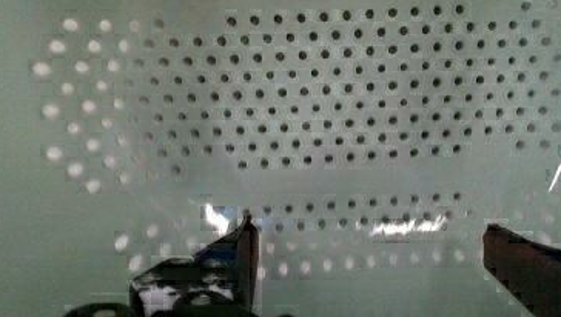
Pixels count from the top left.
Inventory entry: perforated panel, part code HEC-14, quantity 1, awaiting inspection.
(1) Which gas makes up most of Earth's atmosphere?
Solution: Nitrogen
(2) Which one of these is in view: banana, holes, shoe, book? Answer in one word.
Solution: Holes
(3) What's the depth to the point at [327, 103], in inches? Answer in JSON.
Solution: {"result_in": 8.0}
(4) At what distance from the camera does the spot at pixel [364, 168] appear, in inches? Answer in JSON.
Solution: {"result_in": 8.1}
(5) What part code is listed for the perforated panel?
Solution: The part code listed is HEC-14.
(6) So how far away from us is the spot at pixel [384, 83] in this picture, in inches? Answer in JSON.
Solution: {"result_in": 8.0}
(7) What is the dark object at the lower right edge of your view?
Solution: It looks like one of my gripper's fingers.
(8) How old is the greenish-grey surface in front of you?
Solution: I can't tell its age from a photo.
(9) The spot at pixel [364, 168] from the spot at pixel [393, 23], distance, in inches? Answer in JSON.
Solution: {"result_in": 2.5}
